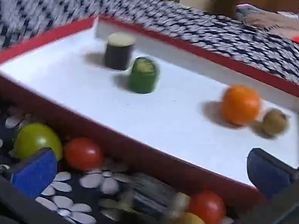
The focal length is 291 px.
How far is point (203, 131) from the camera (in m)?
0.27
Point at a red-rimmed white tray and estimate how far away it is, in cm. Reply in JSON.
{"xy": [32, 45], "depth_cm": 29.4}
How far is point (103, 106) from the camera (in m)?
0.27
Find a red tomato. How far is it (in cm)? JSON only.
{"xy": [83, 152], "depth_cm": 19.8}
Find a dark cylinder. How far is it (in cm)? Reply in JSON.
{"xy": [118, 50], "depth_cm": 32.1}
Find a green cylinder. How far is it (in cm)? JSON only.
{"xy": [143, 75], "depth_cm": 29.6}
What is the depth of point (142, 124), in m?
0.26
